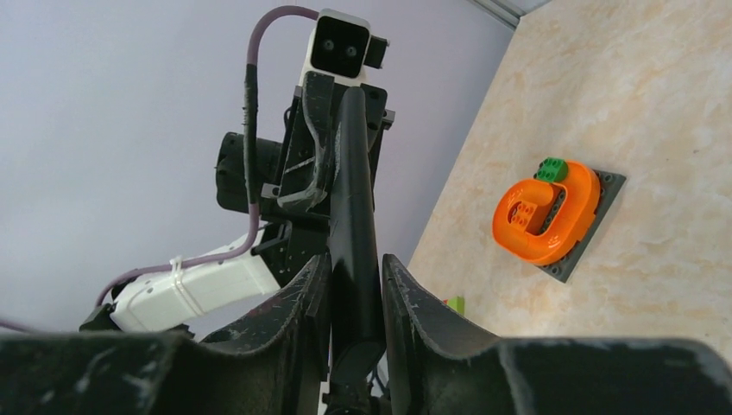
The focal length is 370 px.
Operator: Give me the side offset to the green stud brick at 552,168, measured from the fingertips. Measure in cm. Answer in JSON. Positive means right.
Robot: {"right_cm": 23.1}
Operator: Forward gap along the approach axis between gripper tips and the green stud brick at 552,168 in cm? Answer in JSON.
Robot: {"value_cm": 24.8}
